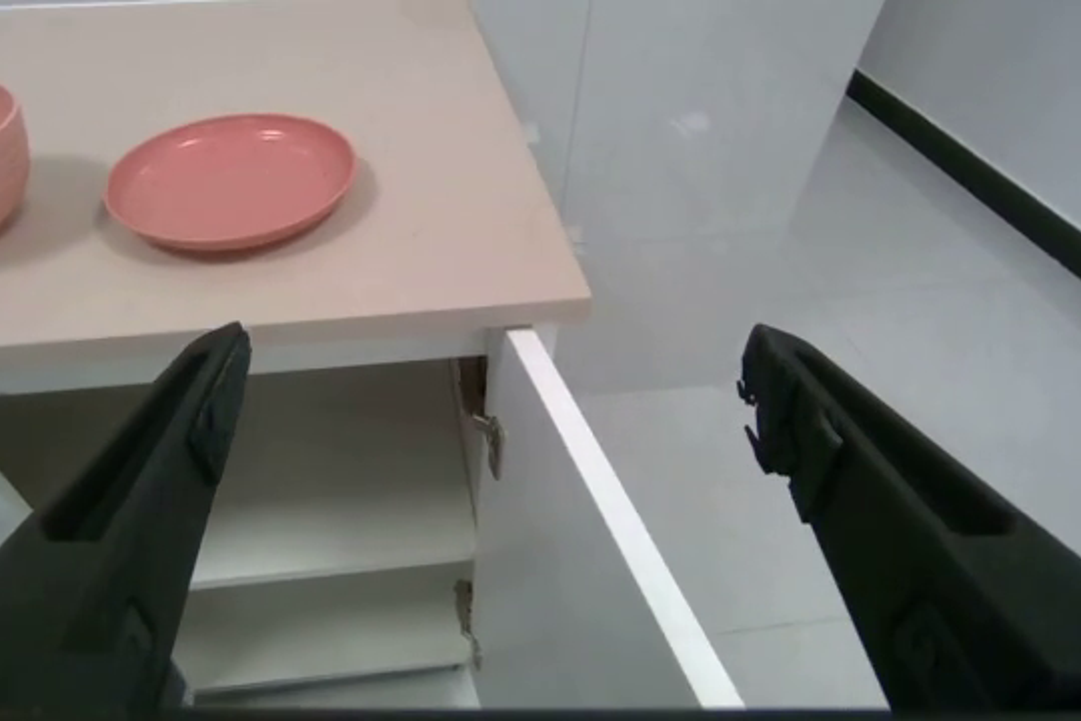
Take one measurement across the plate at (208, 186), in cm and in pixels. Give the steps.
Actual span ≈ 16.4 cm
Endpoints: (105, 201), (354, 165)
Apparent span = √((354 - 105)² + (201 - 165)²) = 252 px
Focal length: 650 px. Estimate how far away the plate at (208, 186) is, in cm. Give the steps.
Distance = focal length · actual span / apparent span = 650 · 16.4 / 252 = 42.3 cm
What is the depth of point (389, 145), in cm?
49.7
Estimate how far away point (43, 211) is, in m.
0.44
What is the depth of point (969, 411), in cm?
131.2
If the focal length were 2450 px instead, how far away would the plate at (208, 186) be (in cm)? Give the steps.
Distance = focal length · actual span / apparent span = 2450 · 16.4 / 252 = 159.4 cm
